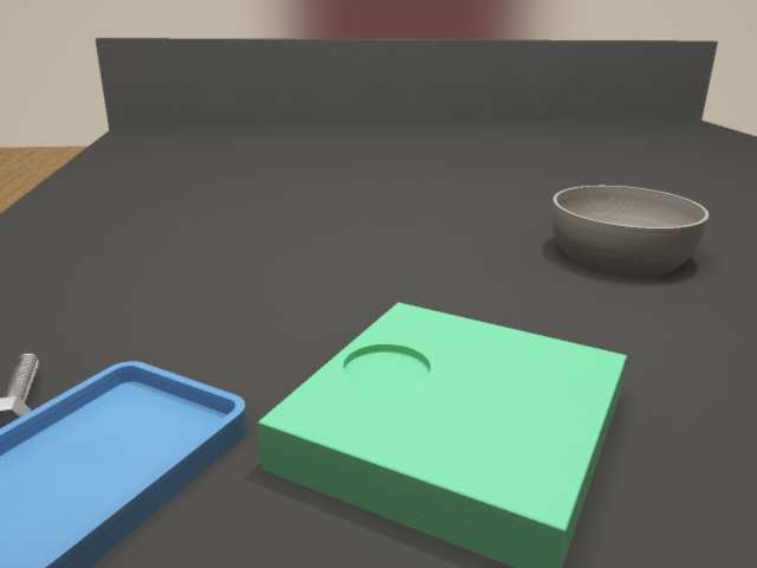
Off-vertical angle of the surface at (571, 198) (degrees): 3°
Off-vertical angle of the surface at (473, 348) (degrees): 90°
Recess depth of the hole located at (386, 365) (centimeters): 0.4 cm
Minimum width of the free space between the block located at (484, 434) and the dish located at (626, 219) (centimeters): 14.9 cm
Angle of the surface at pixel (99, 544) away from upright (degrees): 0°
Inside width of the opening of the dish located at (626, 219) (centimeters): 10.4 cm
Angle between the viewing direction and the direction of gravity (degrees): 66°
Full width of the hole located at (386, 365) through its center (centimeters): 4.0 cm
